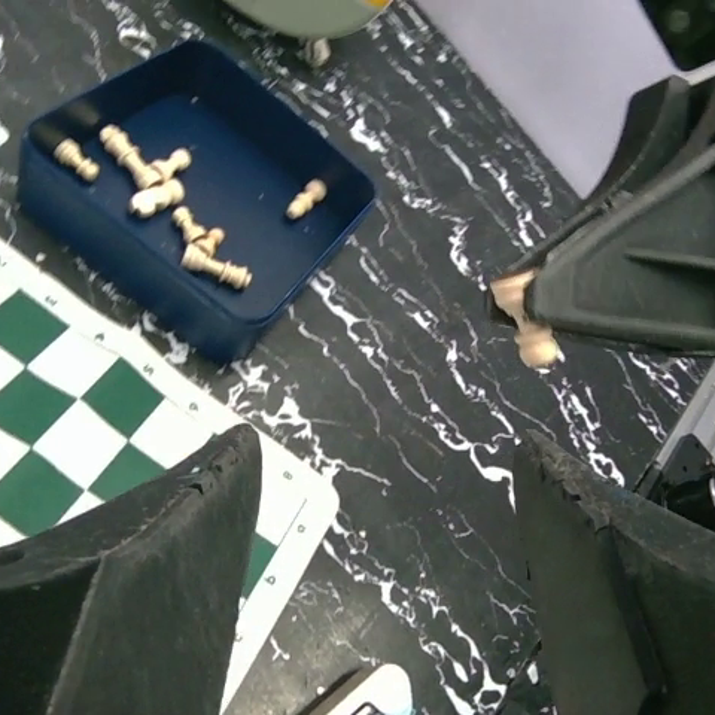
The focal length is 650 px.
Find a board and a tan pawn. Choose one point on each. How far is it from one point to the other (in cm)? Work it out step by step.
Board: at (14, 420), depth ≈ 35.3 cm
Tan pawn: at (539, 349), depth ≈ 18.8 cm
Difference across the image ≈ 25.5 cm
Depth difference = 35.3 - 18.8 = 16.5 cm
Straight-line distance = sqrt(difference across the image^2 + depth difference^2) = sqrt(25.5^2 + 16.5^2) = 30.4 cm
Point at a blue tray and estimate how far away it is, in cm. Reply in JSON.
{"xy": [185, 100], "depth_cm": 51.7}
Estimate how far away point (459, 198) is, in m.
0.643
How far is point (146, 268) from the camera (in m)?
0.395
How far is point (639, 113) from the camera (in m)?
0.237
